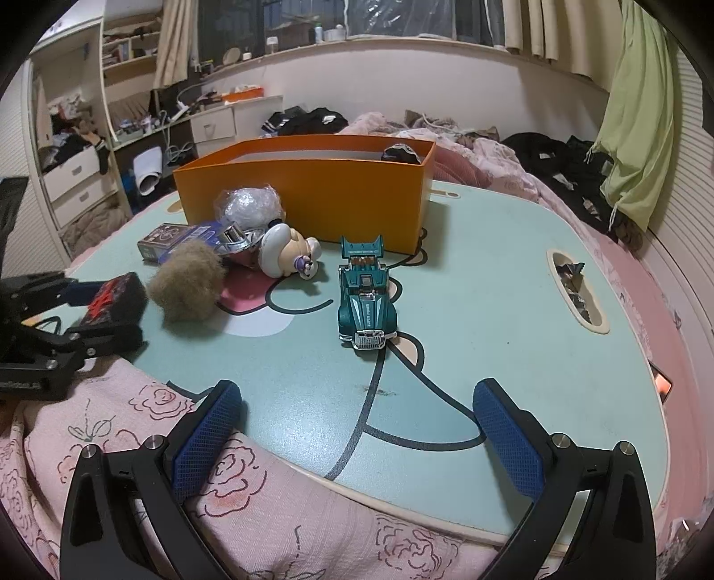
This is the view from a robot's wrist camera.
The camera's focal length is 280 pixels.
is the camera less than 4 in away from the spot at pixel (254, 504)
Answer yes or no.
Yes.
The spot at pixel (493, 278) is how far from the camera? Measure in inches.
Estimated at 6.9 in.
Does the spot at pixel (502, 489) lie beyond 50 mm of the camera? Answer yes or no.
Yes.
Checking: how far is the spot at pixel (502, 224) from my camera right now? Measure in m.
Maybe 0.240 m.
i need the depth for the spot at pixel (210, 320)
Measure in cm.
14.8 cm or so.
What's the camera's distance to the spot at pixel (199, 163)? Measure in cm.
Roughly 23.2 cm from the viewpoint.
